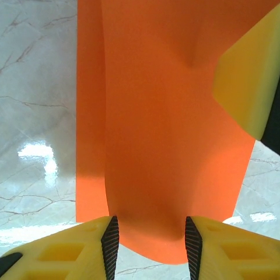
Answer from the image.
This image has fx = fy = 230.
Looking through the camera, the point at 186,224 is about 0.09 m away.
In camera coordinates, the orange paper sheet located at 164,128 has a depth of 0.11 m.
Between the point at 264,239 and the point at 150,213, the more distant from the lens is the point at 150,213.
The z-distance from the camera to the point at 149,262 is 0.15 m.
